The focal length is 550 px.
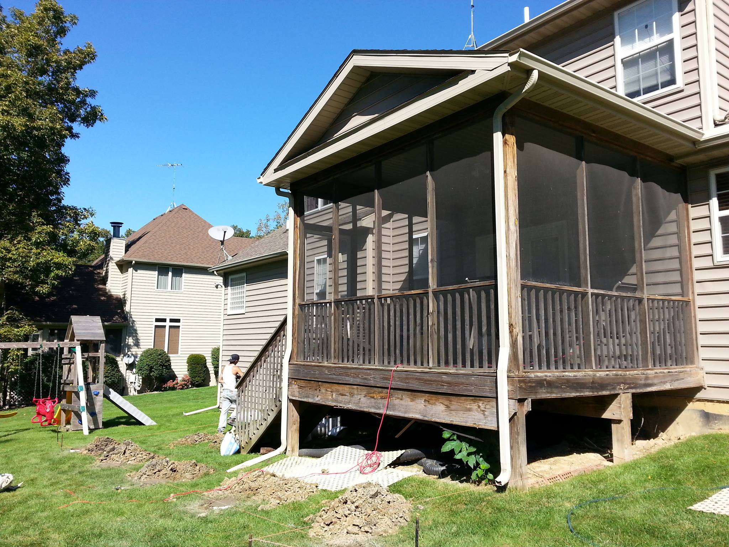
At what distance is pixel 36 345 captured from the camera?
12.7 metres

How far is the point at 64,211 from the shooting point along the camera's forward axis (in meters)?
20.5

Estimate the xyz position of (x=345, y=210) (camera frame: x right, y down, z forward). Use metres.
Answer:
(-0.31, -1.02, 8.81)

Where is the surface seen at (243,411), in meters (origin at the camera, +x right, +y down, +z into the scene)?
(-2.15, 2.44, 9.74)

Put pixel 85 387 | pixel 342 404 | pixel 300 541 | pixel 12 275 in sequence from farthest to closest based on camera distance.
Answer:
pixel 12 275, pixel 85 387, pixel 342 404, pixel 300 541

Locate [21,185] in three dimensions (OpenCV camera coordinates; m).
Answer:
(-12.06, -3.09, 19.30)

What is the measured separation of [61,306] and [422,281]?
58.8ft

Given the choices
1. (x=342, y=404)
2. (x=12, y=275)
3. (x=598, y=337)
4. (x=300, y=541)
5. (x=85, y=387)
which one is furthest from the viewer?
(x=12, y=275)

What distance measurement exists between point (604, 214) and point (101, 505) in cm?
708

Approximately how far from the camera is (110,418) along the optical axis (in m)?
14.8

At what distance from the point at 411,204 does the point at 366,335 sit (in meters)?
2.37

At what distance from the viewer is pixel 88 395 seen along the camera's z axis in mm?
13000

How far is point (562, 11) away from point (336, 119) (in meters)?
4.98

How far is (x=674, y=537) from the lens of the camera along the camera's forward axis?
4.24 m

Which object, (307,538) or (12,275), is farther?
(12,275)

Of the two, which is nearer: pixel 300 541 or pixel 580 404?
pixel 300 541

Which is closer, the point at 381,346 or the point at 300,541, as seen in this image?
the point at 300,541

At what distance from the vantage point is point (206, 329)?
84.9 feet

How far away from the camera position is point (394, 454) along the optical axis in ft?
23.7

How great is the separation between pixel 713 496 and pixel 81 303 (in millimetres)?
23968

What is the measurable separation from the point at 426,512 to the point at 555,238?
5.02 metres

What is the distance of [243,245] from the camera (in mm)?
29469

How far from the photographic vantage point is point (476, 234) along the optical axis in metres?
10.2
